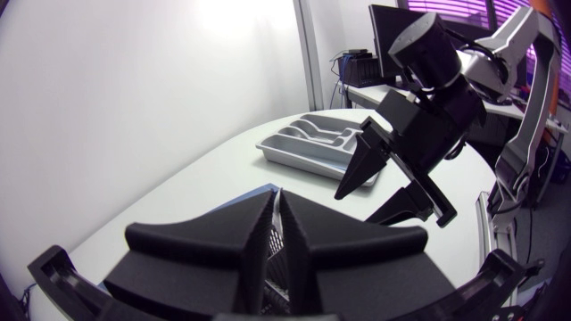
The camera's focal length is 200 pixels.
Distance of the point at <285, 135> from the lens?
70.1 centimetres

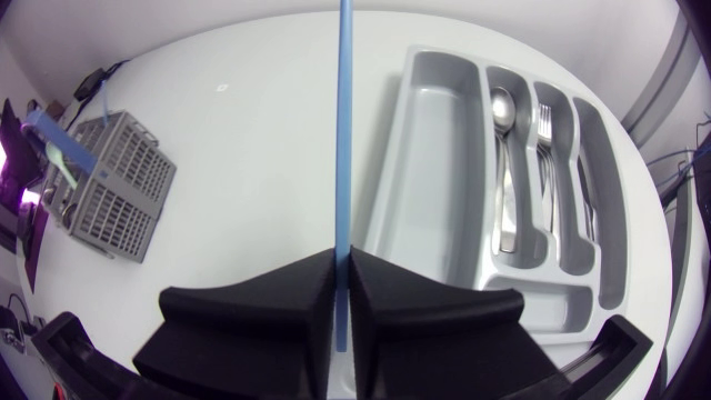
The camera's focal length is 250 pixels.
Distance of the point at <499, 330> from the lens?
3.9 centimetres

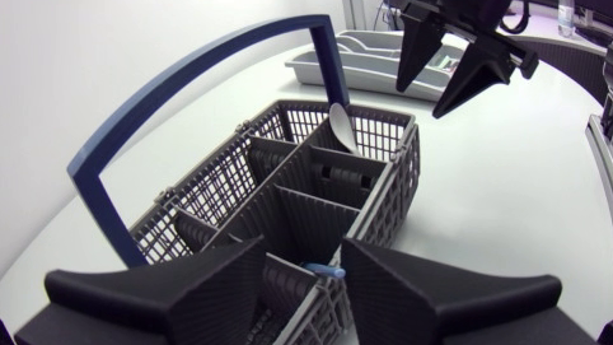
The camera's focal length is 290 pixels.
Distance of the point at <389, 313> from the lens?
6.2 centimetres

